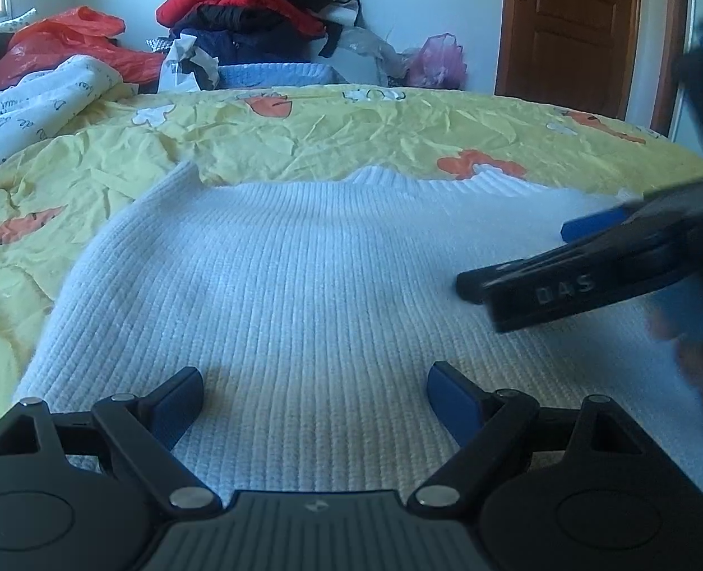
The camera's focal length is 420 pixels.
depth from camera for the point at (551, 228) Depth: 26.7 cm.
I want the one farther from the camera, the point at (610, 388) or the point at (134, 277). That would be the point at (134, 277).
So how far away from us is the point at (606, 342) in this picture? 16.7 cm.
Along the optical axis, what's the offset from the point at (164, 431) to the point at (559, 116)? Estimated 51.3 cm.
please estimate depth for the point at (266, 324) I'd say 17.1 cm.
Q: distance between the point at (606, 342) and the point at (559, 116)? The distance is about 59.5 cm.
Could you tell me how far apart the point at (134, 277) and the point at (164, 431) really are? roughly 10.1 cm
